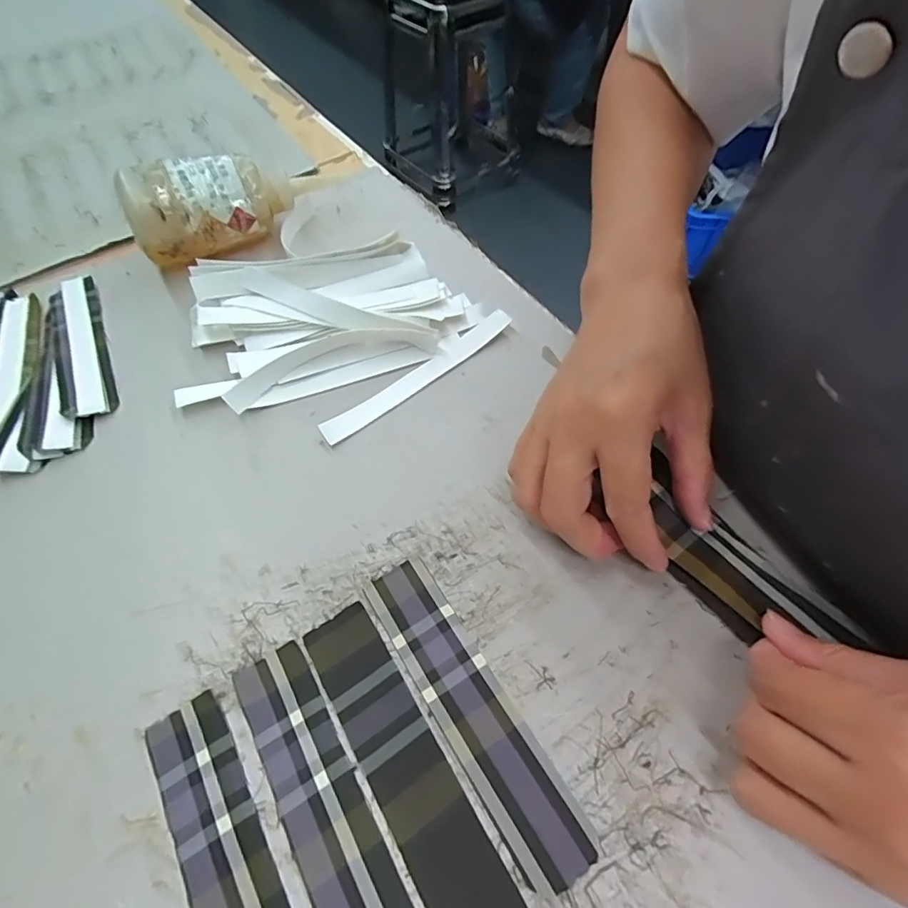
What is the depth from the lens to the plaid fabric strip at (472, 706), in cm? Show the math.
Edges: (395, 567), (581, 876)
Real span across the view ≈ 15.8 cm
Apparent span = √((581 − 395)² + (876 − 567)²) = 361 px
Focal length ≈ 510 px
Depth = focal length × real span / apparent span = 510 × 15.8 / 361 = 22.3 cm
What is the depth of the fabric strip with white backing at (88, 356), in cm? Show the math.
Edges: (69, 279), (93, 418)
Real span across the view ≈ 9.7 cm
Apparent span = √((93 − 69)² + (418 − 279)²) = 141 px
Depth = focal length × real span / apparent span = 510 × 9.7 / 141 = 35.1 cm
